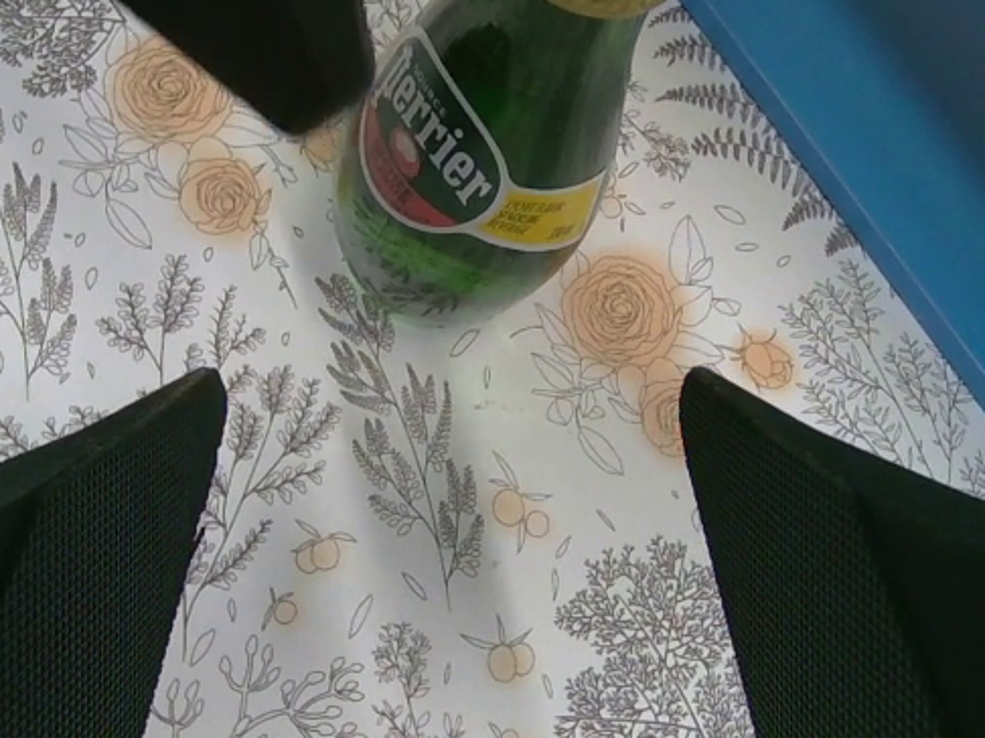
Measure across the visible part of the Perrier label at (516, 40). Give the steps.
Actual size ≈ 3.7 cm
Opposite edges: (433, 4), (624, 87)
Size in the image = √((624 − 433)² + (87 − 4)²) = 208 px
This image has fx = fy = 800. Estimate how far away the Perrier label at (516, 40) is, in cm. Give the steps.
Distance = focal length × actual size / size in the image = 800 × 3.7 / 208 = 14.2 cm
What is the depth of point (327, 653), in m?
0.241
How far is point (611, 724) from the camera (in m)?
0.250
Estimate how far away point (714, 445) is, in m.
0.128
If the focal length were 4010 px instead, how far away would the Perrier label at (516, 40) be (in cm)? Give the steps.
Distance = focal length × actual size / size in the image = 4010 × 3.7 / 208 = 71.3 cm
